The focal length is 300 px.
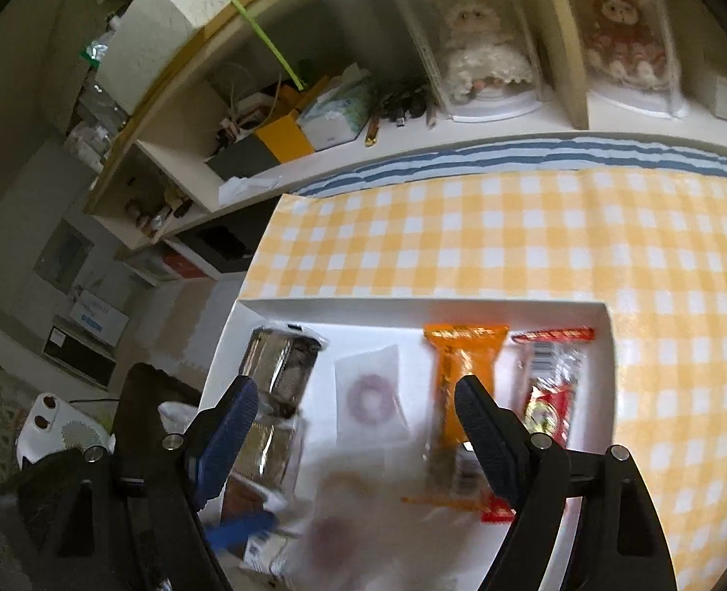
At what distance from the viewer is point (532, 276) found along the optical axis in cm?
21.4

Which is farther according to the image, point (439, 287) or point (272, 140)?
point (272, 140)

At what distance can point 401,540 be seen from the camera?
164 mm

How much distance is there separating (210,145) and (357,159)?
1.309 feet

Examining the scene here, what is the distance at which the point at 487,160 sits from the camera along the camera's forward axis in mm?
275

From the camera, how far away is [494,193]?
0.840 feet

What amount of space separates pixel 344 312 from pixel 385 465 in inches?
4.90

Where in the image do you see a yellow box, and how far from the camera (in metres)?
[285, 140], 0.468 metres

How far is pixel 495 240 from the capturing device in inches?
9.47

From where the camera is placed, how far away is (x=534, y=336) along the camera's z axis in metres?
0.173

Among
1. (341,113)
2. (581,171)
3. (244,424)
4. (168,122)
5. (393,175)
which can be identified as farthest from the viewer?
(168,122)

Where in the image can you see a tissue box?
(336,118)

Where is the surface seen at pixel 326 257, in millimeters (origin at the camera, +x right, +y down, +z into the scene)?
(-39, -41, 323)

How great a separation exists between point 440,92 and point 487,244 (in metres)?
0.230

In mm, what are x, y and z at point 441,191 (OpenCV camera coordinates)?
(78, -103, 286)

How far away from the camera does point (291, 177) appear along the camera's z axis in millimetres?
470

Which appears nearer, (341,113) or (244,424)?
(244,424)

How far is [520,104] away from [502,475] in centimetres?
39.3

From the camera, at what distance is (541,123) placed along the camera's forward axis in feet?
0.872

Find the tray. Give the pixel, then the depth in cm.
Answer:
(410, 310), 21.5 cm
